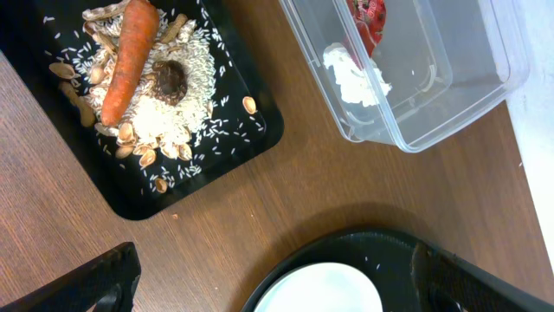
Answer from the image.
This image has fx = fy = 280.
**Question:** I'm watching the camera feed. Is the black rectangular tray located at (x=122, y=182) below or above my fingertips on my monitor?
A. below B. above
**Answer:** B

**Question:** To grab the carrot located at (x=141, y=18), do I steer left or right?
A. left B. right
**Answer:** A

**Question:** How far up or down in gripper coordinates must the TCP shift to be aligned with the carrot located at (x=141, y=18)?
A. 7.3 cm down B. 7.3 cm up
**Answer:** B

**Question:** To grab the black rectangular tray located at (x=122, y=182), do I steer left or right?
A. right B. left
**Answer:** B

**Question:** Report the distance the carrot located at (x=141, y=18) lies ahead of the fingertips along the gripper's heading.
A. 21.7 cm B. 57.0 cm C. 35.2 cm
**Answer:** A

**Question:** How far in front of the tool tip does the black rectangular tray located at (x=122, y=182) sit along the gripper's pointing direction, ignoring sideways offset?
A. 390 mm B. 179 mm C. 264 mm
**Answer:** B

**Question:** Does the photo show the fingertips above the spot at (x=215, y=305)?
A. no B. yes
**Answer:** B

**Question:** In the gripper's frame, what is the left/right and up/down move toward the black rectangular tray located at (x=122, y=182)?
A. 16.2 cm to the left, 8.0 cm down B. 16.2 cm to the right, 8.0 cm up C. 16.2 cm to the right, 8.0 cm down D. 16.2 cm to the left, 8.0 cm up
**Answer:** A

